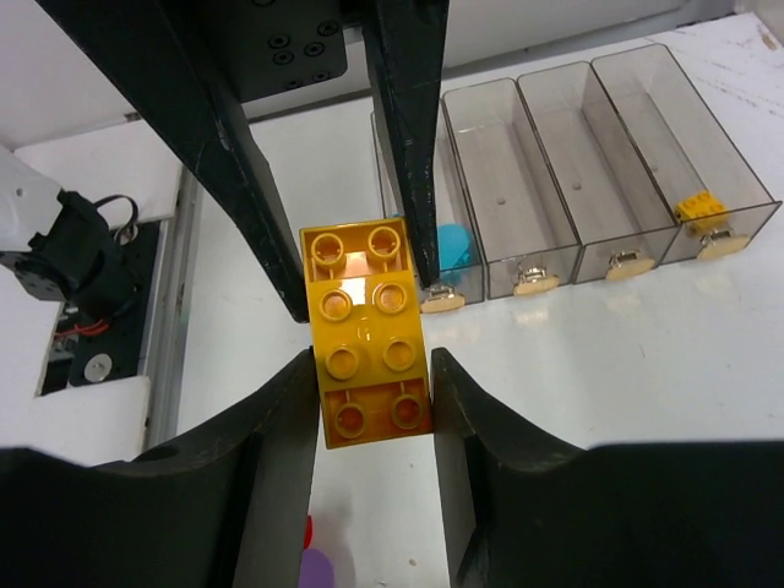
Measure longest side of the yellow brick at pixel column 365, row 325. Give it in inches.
2.5
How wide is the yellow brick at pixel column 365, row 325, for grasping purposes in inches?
1.2
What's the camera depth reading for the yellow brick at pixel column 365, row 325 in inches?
5.6
